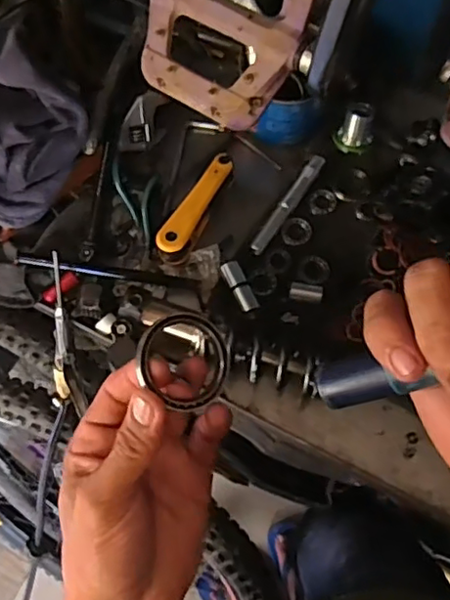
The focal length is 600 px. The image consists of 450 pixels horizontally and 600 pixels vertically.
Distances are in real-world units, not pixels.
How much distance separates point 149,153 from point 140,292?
0.640 ft

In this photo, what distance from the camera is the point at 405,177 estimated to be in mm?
643

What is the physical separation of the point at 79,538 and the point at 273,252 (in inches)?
14.90

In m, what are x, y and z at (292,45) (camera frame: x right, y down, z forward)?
(0.035, -0.134, 0.310)

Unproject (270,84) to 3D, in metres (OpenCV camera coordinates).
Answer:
(0.025, -0.119, 0.327)

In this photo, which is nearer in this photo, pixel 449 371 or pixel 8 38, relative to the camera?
pixel 449 371

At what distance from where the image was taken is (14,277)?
0.582m

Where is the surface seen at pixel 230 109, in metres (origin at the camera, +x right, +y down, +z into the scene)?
(0.003, -0.108, 0.335)

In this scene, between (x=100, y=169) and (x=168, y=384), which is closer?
(x=168, y=384)

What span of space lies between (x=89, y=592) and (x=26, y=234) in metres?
0.393

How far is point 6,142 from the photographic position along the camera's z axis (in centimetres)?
54.4

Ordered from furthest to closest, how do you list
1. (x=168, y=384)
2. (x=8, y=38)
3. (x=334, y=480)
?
(x=334, y=480) → (x=8, y=38) → (x=168, y=384)

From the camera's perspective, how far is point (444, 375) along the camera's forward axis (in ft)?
0.734

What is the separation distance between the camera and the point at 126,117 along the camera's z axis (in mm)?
627

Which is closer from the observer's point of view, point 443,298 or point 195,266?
point 443,298

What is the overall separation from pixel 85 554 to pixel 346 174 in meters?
0.486

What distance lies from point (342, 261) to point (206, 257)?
14.6 cm

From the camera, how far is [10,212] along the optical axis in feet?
1.894

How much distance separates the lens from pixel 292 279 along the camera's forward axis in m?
0.624

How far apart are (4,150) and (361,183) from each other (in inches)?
14.66

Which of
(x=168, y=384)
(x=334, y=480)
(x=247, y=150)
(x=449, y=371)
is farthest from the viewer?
(x=334, y=480)

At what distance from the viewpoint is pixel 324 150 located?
26.23 inches

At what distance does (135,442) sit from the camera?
305mm
